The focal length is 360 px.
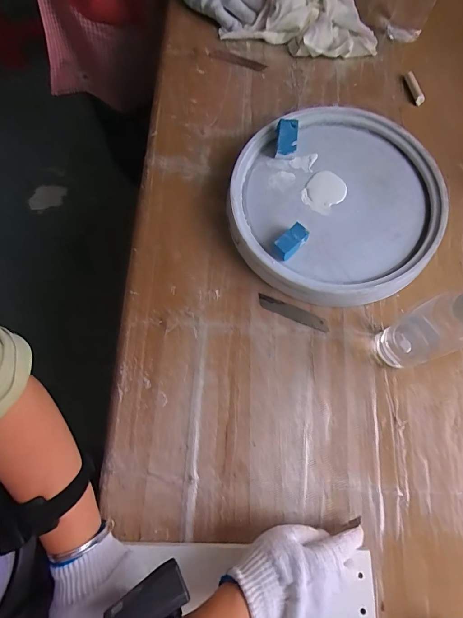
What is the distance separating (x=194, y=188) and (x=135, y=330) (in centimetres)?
22.7

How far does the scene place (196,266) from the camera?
49.6cm

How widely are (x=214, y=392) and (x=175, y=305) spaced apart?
127mm

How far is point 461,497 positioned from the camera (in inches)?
16.57

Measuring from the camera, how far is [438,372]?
46.0 centimetres

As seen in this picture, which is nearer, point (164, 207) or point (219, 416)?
point (219, 416)

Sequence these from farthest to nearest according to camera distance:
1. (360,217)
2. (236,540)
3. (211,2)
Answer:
1. (211,2)
2. (360,217)
3. (236,540)

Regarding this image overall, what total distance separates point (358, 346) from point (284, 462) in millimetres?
175

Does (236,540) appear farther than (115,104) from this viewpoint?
No

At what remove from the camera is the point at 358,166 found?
52.1 cm

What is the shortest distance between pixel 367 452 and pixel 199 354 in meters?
0.24

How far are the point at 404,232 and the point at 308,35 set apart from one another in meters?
0.38

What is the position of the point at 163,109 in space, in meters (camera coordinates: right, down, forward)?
(-0.107, -0.314, 0.569)

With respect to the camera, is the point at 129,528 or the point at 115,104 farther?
the point at 115,104

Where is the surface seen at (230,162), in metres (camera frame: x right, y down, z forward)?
(-0.002, -0.216, 0.532)

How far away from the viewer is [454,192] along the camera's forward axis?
0.54 metres

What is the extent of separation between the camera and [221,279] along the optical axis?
495 mm

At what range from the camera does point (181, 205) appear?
53.1cm

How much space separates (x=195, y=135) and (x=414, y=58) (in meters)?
0.40

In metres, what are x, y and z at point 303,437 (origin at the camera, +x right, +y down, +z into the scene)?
(0.087, 0.156, 0.439)

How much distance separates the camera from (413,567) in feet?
1.33

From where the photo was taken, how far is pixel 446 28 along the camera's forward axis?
60.1 cm

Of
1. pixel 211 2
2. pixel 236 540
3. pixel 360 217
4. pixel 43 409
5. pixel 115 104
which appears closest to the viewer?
pixel 43 409
